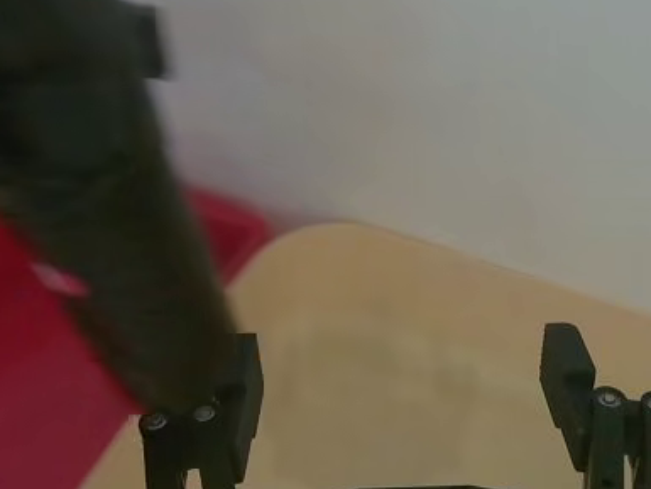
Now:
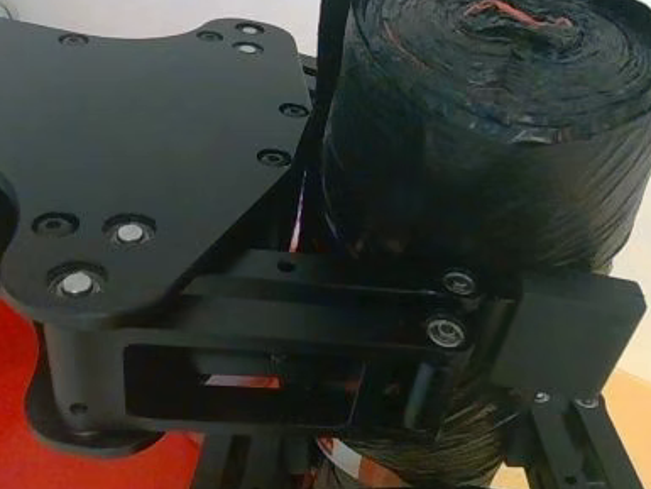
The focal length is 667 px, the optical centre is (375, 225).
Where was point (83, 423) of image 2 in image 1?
on the gripper
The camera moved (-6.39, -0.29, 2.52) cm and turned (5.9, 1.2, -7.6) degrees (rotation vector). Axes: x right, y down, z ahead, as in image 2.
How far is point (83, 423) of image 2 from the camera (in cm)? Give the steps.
Match in image 1: it moves with the camera, so can't triangulate
Estimated depth ≈ 9.4 cm
